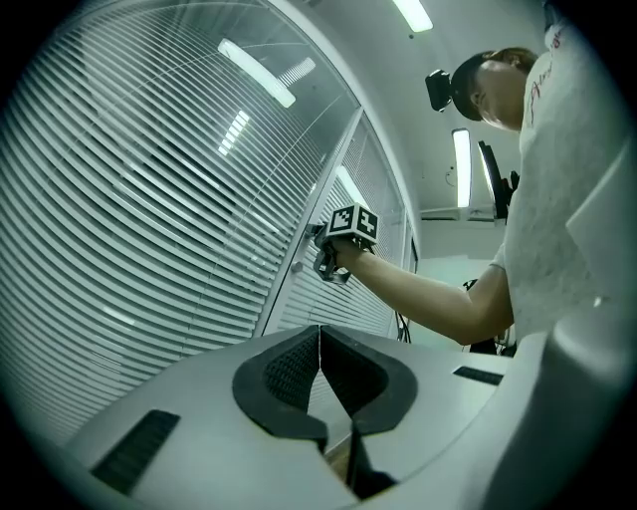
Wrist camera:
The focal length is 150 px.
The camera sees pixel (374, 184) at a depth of 86 cm.
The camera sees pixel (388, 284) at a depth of 24 cm.
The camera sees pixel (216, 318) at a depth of 29 cm.
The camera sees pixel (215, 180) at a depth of 28 cm.
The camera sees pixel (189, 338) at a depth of 24 cm.
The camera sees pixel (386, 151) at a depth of 100 cm.
